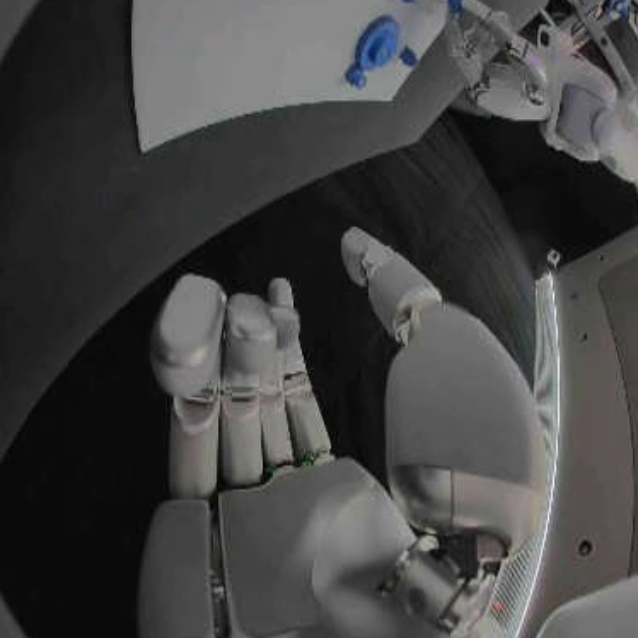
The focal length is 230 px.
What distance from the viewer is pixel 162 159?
15.5 centimetres

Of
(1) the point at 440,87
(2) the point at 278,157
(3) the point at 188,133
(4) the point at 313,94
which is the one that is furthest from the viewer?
(1) the point at 440,87

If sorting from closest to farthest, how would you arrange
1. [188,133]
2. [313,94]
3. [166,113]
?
1. [166,113]
2. [188,133]
3. [313,94]

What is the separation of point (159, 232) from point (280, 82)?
0.18m

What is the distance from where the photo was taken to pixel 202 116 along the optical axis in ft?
0.48

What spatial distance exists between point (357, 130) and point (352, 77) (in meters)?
0.17

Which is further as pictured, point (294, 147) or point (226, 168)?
point (294, 147)

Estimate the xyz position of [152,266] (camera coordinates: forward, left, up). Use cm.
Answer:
(24.6, 21.0, 5.3)

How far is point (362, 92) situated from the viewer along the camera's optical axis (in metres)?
0.27

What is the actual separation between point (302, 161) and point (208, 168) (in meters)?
0.17

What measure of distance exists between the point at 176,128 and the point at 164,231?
11.1cm

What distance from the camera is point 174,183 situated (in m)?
0.18

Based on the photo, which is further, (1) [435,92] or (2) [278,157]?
(1) [435,92]

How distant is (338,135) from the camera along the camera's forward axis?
0.34m

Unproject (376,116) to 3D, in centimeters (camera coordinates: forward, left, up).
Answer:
(36.5, -10.3, 30.8)

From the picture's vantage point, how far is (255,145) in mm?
233

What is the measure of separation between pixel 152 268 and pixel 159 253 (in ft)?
0.07

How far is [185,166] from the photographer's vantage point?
0.18 meters

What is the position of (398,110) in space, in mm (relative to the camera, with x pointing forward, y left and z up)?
(395, -162, 357)

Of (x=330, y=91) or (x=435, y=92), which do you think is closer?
(x=330, y=91)

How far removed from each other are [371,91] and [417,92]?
7.62 inches

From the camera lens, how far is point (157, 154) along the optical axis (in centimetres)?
14.7

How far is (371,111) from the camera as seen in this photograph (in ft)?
1.10
